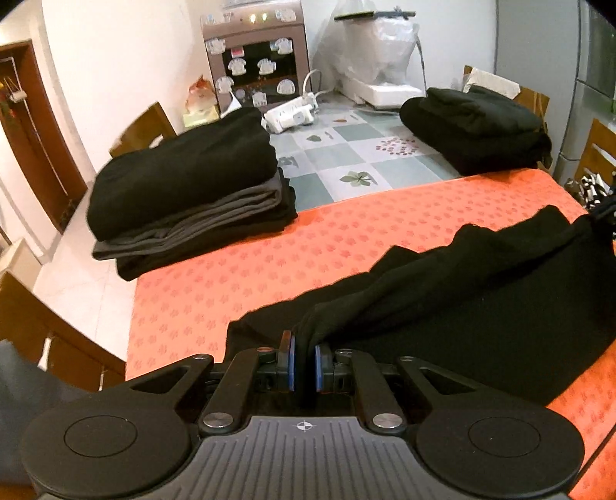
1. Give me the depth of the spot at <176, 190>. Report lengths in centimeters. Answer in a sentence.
From the viewpoint of this photo, the spot at <176, 190> is 31.4 centimeters away.
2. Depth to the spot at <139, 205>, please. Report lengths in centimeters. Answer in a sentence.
The estimated depth of the spot at <139, 205> from the camera is 31.3 centimeters.
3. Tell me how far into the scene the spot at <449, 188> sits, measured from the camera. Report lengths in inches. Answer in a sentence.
The z-distance from the camera to the spot at <449, 188> is 16.5 inches.
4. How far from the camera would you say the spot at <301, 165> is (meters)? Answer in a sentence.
The estimated depth of the spot at <301, 165> from the camera is 0.514 meters.
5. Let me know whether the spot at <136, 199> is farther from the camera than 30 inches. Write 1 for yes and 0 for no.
0
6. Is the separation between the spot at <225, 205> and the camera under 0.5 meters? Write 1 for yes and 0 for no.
1
